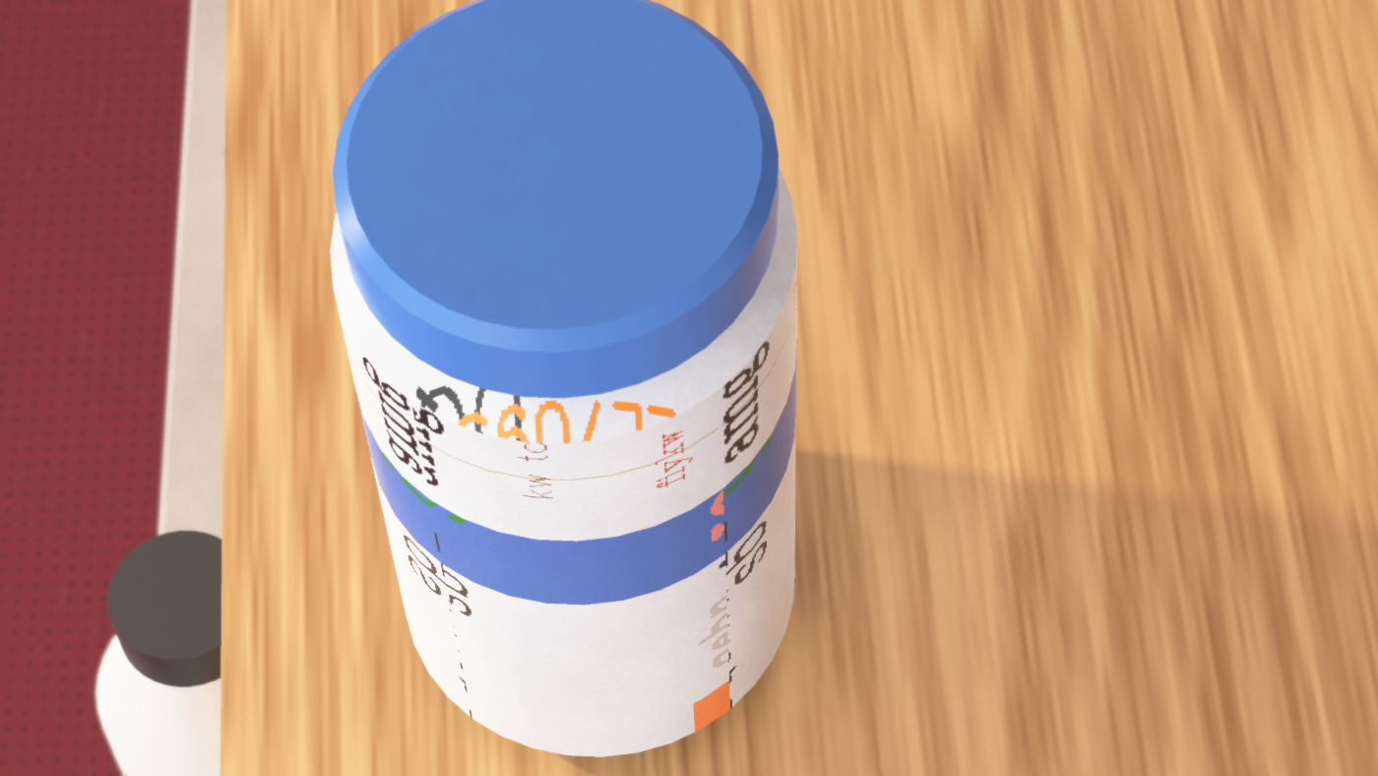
- How far away does the spot at column 1247, row 572 sit from the point where this was shot?
- around 0.506 metres
- Could you estimate how far the jar at column 576, row 363 is from the camera?
- around 0.393 metres
- What depth does the camera see the spot at column 960, row 216 at?
- around 0.542 metres
- What is the depth value of the spot at column 474, row 346?
- around 0.392 metres
- Is the spot at column 216, row 53 farther from the camera than the spot at column 703, row 732?
- yep
- Is the camera more than 0.23 metres away from the spot at column 1056, row 761?
- yep
- Give the depth of the spot at column 220, row 227 relative to the camera.
- around 0.871 metres
